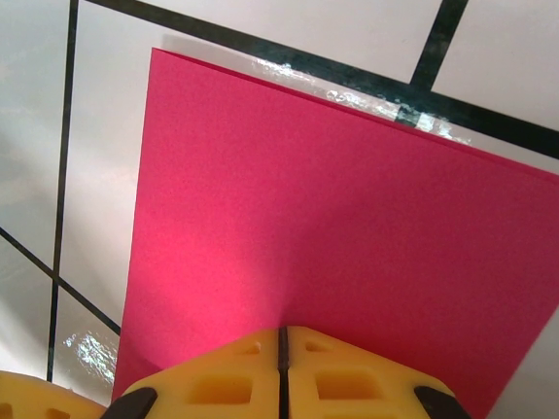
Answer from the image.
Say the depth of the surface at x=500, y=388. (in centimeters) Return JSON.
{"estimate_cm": 7}

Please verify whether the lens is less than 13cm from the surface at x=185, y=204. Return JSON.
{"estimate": true}

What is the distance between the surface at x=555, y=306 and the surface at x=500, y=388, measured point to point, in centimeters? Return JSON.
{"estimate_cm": 2}

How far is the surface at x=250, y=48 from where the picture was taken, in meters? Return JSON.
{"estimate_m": 0.08}

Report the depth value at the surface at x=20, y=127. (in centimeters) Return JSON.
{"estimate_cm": 14}

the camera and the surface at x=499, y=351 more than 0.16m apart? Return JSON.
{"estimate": false}

